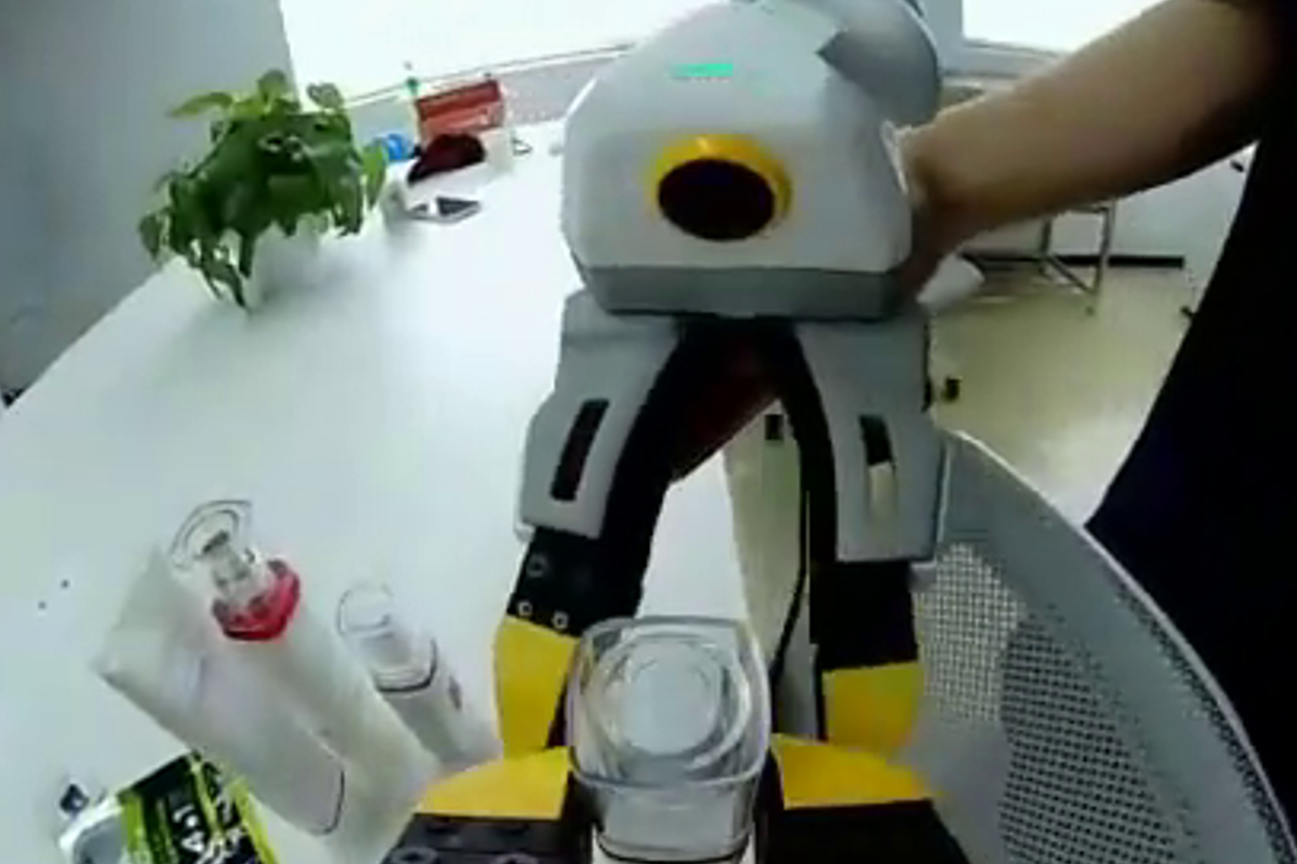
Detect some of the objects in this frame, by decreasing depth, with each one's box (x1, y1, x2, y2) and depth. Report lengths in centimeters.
- red box: [414, 77, 507, 140]; 147.1 cm
- green potted plant: [140, 70, 386, 306]; 77.7 cm
- white bottle: [335, 583, 500, 772]; 26.1 cm
- white bottle: [175, 501, 433, 810]; 24.6 cm
- white bottle: [96, 552, 344, 835]; 18.3 cm

